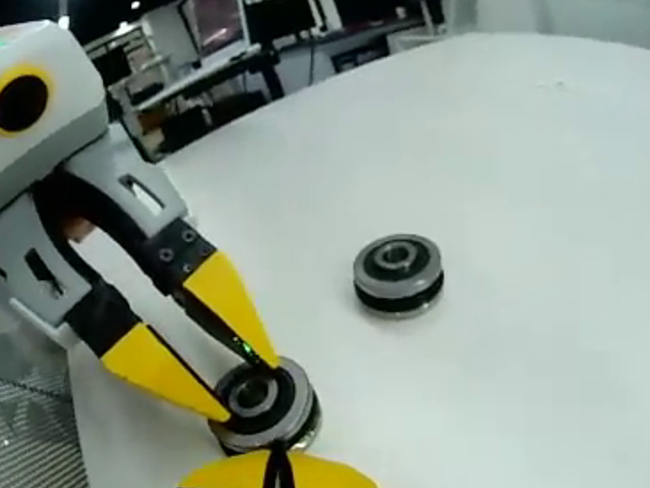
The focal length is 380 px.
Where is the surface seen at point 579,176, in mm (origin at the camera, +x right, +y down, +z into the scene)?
(180, -49, 217)

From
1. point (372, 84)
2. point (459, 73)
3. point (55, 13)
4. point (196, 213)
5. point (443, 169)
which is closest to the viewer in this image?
point (443, 169)

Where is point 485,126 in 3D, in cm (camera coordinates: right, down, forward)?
(15.4, -11.1, 32.2)

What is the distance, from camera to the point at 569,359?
12.0 cm

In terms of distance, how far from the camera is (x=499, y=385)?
0.123m

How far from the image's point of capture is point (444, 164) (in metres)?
0.279

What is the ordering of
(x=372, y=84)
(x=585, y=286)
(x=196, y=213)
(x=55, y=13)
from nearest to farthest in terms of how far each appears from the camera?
1. (x=585, y=286)
2. (x=196, y=213)
3. (x=372, y=84)
4. (x=55, y=13)

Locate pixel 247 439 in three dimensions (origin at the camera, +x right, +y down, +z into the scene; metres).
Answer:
(-0.025, 0.066, 0.112)

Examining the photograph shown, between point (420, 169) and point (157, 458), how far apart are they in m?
0.257

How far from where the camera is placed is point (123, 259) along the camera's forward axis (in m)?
0.304

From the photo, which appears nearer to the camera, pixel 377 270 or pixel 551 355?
pixel 551 355

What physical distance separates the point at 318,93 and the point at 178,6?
16.526 feet

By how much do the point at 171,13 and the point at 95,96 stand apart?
5338 millimetres

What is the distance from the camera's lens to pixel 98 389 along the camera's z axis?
174 mm

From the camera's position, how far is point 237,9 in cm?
61.7

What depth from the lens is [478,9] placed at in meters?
1.787

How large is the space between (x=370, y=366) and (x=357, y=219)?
11.7cm

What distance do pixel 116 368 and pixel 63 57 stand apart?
0.378 ft

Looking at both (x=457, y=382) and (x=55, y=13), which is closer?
(x=457, y=382)

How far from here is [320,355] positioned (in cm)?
16.0

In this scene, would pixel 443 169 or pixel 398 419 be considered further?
pixel 443 169

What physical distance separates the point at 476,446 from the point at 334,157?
0.286 meters

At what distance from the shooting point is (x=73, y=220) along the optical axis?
16.0cm
